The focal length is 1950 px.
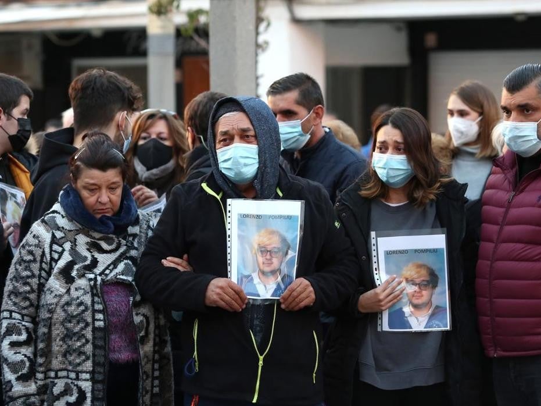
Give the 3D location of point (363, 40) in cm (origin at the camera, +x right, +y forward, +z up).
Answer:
(146, 3055, 255)

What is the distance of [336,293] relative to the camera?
7.51m

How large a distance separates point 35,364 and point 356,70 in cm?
2385

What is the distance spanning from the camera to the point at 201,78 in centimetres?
3145

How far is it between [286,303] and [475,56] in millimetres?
22509

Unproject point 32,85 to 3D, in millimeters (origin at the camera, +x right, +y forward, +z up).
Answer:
(-4286, 35025, 2122)

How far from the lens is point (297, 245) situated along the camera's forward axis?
24.5 feet

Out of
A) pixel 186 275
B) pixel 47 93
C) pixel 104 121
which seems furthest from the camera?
pixel 47 93

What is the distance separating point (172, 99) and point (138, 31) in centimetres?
1558

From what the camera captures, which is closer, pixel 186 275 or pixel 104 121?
pixel 186 275

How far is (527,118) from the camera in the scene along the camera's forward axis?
8309 mm

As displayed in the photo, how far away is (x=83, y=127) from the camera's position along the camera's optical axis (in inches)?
367

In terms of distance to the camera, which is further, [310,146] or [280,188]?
[310,146]

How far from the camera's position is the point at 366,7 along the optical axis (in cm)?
2556

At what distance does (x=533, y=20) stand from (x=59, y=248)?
835 inches

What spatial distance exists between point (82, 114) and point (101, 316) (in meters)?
1.80

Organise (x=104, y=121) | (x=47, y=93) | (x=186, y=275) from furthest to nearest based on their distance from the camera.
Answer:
(x=47, y=93)
(x=104, y=121)
(x=186, y=275)

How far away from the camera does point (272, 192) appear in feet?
24.9

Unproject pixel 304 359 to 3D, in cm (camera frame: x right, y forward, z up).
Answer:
(13, 738, -59)

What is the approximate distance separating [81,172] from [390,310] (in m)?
1.44

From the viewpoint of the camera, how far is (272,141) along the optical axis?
767cm

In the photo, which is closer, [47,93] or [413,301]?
[413,301]

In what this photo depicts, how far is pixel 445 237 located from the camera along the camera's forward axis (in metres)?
8.30
